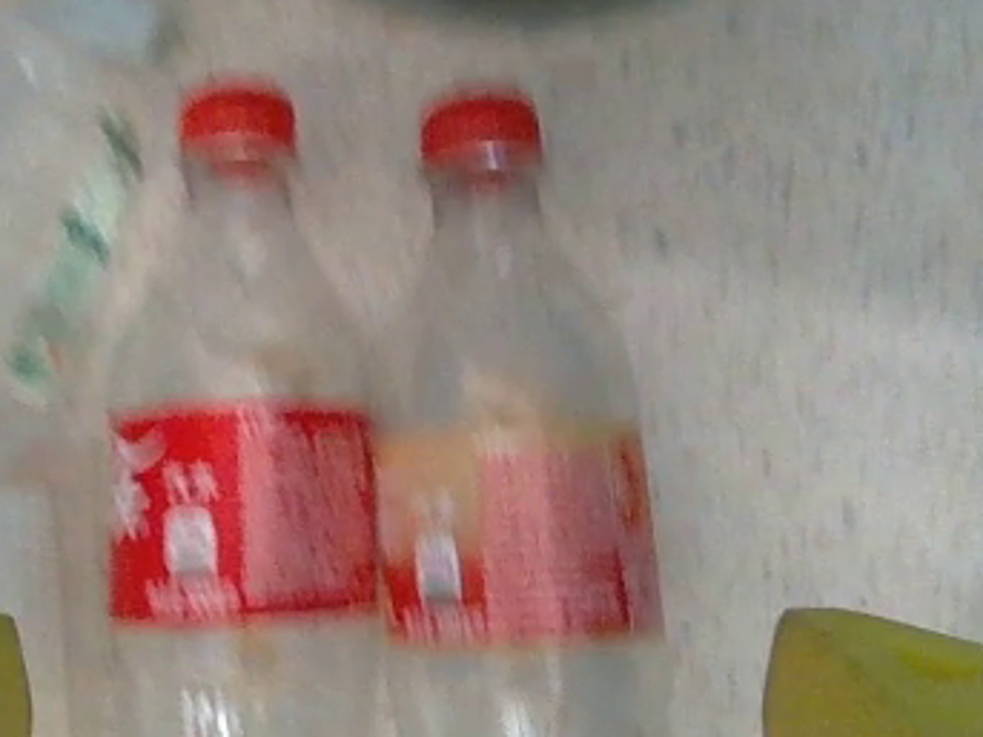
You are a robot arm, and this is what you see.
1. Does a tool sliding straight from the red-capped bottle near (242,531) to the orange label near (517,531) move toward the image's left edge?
no
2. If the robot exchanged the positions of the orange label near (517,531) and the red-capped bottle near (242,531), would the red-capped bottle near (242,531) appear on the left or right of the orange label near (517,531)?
right
